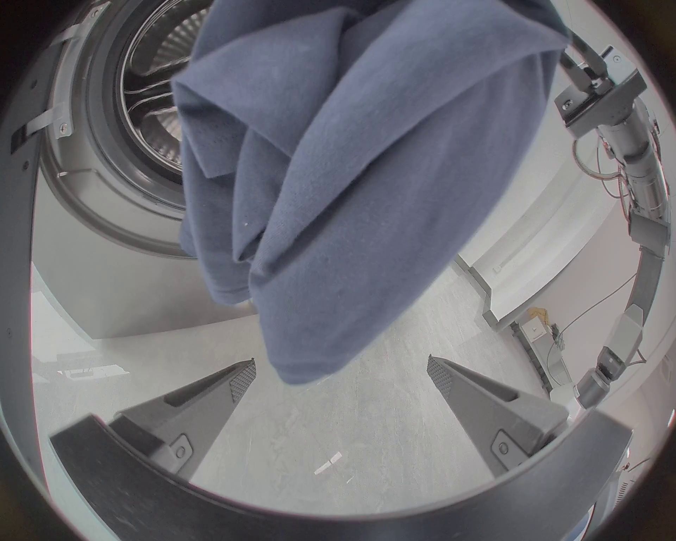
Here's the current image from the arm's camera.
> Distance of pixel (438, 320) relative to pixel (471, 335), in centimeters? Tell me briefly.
In the real scene, pixel (471, 335) and pixel (438, 320) are separated by 37.2 centimeters, point to point.
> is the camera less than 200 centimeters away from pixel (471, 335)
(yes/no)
yes
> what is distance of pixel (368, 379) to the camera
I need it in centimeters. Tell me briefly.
Relative to the camera, pixel (368, 379) sits at a depth of 48.8 centimeters.
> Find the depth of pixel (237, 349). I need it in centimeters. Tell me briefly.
The distance between the lens and pixel (237, 349) is 37.2 centimeters.
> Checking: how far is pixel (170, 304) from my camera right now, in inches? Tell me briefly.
The distance from the camera to pixel (170, 304) is 9.7 inches.
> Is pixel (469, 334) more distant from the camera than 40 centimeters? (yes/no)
yes
